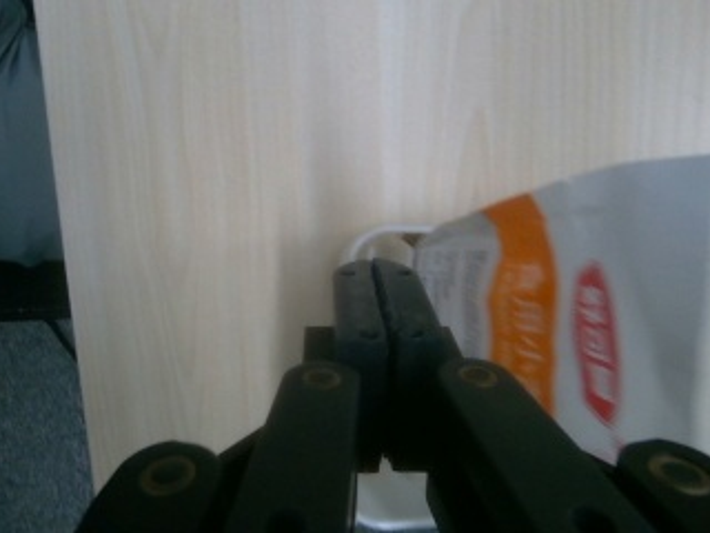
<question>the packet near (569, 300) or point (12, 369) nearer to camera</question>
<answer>packet near (569, 300)</answer>
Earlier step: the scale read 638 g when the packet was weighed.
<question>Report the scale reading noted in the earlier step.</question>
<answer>638 g</answer>
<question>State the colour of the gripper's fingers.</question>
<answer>The gripper's fingers are black.</answer>
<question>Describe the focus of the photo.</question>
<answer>Soft and slightly blurry.</answer>
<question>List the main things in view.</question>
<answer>A gripper, a printed plastic packet, a white-rimmed object partly hidden behind the gripper, a wooden tabletop and some carpeted floor are in view.</answer>
